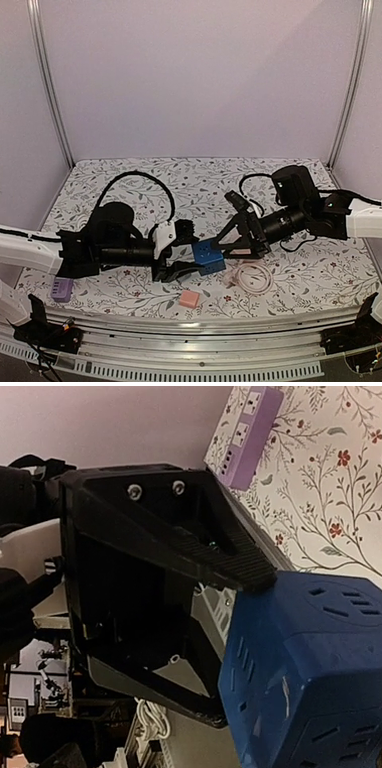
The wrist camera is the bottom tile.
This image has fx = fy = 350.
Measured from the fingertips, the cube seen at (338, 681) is 43 mm away.
